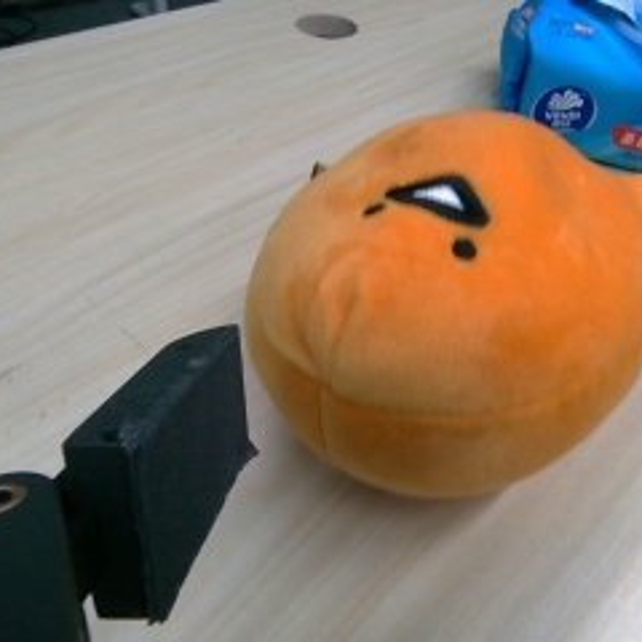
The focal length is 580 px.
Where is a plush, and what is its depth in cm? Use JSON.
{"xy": [456, 292], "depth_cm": 13.3}
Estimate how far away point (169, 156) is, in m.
0.32
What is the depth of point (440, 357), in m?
0.13
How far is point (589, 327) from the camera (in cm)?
14.5
